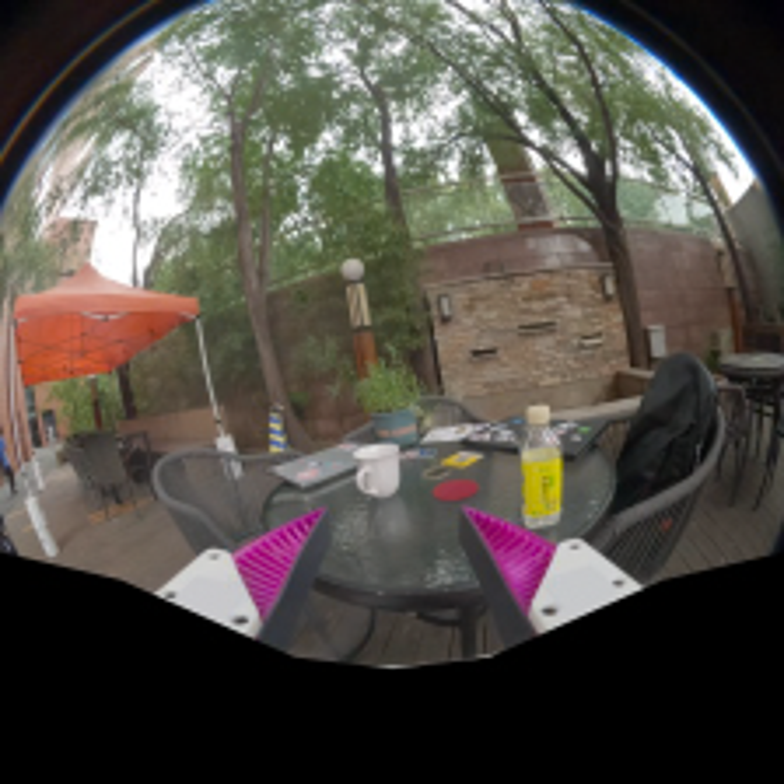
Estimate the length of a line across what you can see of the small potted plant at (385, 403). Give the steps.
True size ≈ 17.4 cm
Edge pixels: (357, 401), (413, 405)
Size in the image = √((413 − 357)² + (405 − 401)²) = 56 px
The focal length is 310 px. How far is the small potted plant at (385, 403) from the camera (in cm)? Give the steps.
Depth = focal length × true size ÷ size in the image = 310 × 17.4 ÷ 56 = 96.3 cm
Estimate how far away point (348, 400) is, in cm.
334.3
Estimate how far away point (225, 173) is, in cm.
291.8
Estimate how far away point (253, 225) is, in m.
3.088
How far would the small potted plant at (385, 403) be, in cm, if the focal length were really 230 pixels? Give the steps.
Depth = focal length × true size ÷ size in the image = 230 × 17.4 ÷ 56 = 71.5 cm
